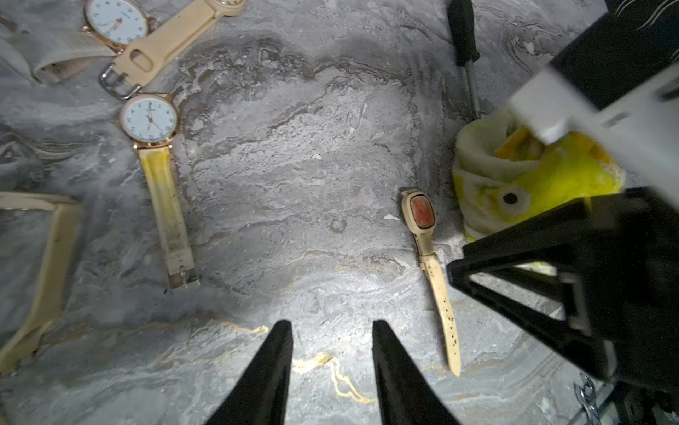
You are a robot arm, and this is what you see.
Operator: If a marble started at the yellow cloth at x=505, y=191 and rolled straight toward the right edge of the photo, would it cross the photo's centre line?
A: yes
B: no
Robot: B
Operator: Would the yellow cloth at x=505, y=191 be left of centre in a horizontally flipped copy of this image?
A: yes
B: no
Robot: A
